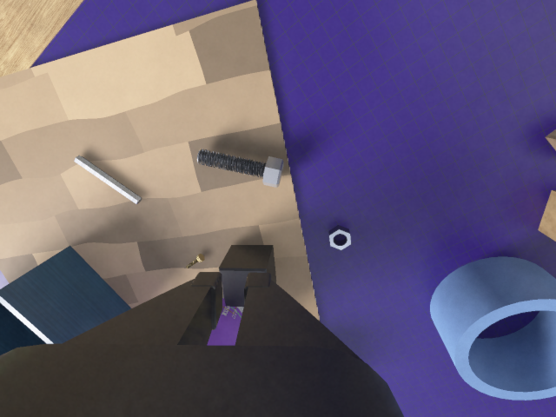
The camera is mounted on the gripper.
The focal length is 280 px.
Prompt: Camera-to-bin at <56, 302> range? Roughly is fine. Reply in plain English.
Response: 23 cm from the camera.

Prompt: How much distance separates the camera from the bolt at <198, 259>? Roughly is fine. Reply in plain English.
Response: Its depth is about 24 cm.

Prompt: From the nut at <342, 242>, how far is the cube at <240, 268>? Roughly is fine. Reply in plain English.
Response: Looks like 8 cm.

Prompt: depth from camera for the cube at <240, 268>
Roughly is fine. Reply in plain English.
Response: Depth: 21 cm.

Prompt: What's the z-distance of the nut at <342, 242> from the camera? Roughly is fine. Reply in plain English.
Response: It's roughly 23 cm from the lens.

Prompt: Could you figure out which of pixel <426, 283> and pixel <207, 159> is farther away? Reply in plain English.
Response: That would be pixel <426, 283>.

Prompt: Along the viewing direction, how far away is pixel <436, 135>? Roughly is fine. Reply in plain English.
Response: Close to 19 cm.

